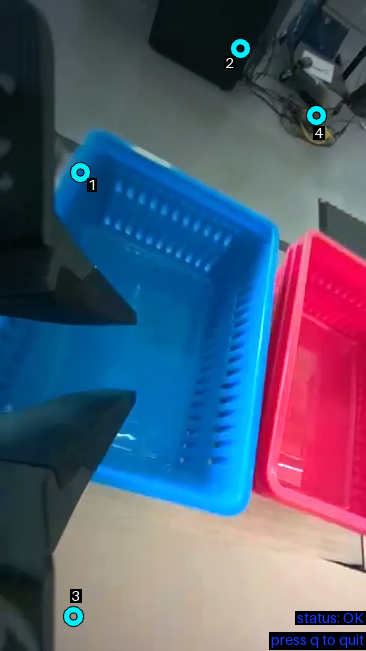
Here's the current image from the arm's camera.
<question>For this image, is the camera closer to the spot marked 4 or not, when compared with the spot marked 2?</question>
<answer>No</answer>
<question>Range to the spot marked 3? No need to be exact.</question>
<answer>0.3 metres</answer>
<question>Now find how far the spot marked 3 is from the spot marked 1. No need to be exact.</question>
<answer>0.3 metres</answer>
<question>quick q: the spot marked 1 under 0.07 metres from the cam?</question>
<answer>No</answer>
